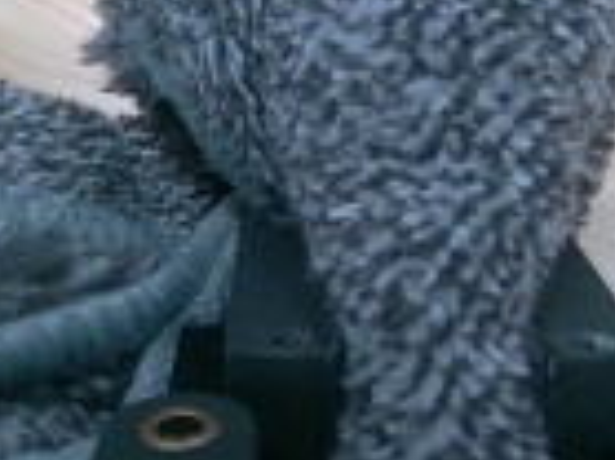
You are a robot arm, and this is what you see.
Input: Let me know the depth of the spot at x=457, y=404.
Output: Approx. 3.0in.
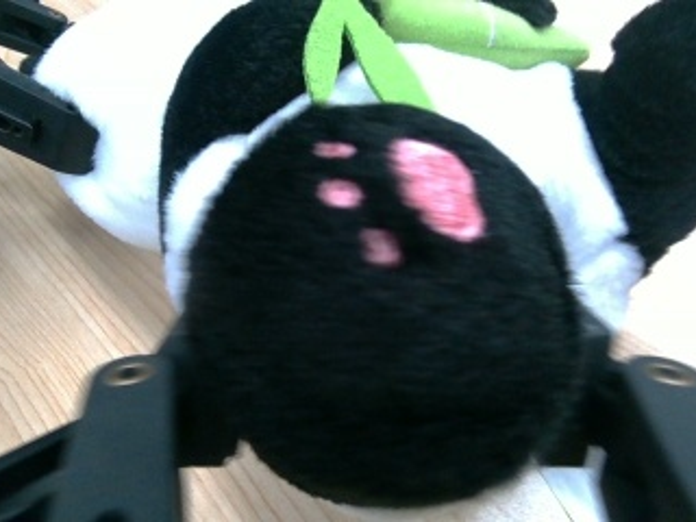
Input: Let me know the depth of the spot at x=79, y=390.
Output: Approx. 6.9in.
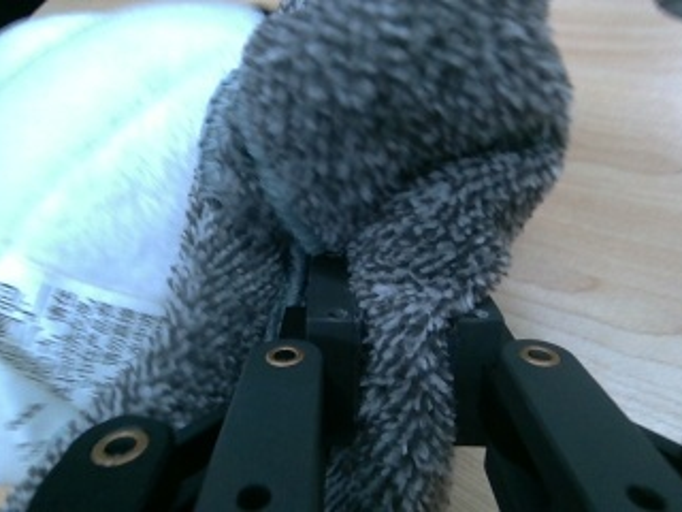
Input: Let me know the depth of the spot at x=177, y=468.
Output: Approx. 2.4in.
